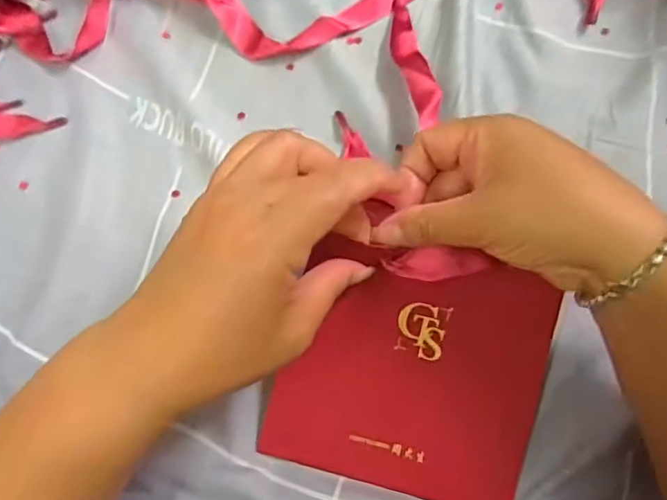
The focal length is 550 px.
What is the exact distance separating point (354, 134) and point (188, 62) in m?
0.127

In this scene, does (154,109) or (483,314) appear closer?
(483,314)

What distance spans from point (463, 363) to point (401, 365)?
0.034 meters

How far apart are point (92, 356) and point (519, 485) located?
226 mm

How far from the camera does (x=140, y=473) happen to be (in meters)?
0.300

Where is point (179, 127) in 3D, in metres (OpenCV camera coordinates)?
(-0.100, -0.080, 0.361)

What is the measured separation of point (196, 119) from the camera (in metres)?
0.354

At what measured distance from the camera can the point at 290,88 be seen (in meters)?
0.367

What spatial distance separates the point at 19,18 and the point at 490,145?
13.20 inches

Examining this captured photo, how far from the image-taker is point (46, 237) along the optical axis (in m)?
0.337

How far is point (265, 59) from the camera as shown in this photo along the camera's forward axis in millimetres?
370

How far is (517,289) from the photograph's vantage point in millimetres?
294

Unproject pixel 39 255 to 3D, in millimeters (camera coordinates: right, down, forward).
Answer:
(-175, 3, 333)

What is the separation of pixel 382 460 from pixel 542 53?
28.0cm

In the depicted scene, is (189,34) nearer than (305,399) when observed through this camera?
No

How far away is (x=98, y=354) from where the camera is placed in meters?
0.226

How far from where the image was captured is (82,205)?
34.4 centimetres

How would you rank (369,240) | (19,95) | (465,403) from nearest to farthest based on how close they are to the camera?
1. (369,240)
2. (465,403)
3. (19,95)

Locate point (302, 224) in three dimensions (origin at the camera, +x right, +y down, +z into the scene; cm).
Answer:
(-1.2, -1.0, 20.9)

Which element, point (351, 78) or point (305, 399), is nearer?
point (305, 399)

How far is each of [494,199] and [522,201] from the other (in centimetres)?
1.2

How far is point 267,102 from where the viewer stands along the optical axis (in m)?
0.364

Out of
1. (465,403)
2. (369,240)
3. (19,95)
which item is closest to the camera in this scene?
(369,240)
